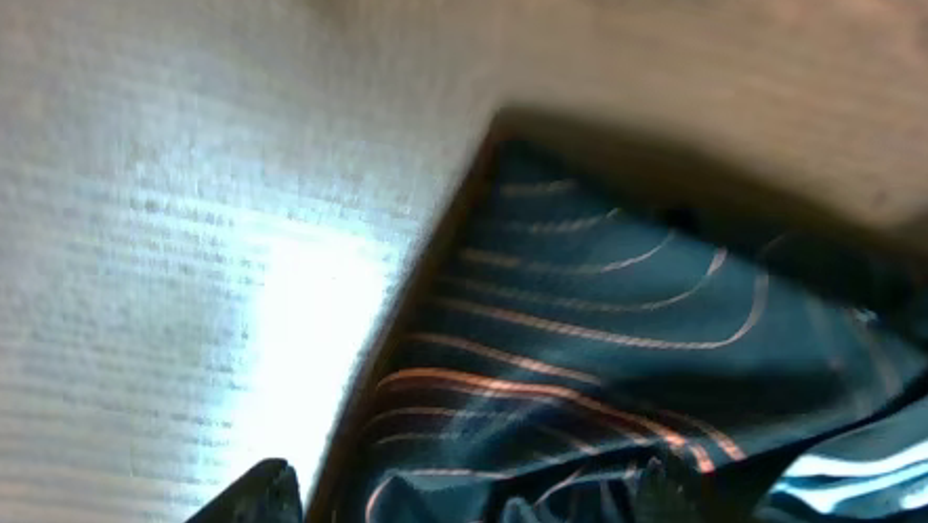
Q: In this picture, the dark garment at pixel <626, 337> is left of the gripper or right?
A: right
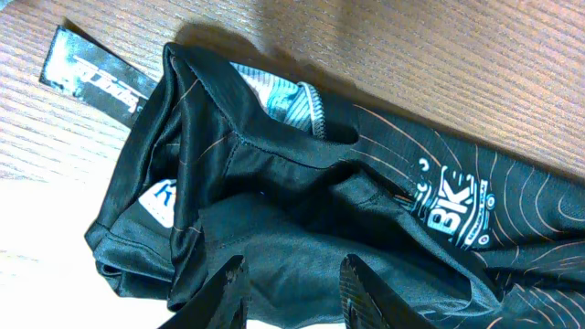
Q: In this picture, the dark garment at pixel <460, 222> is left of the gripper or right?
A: right
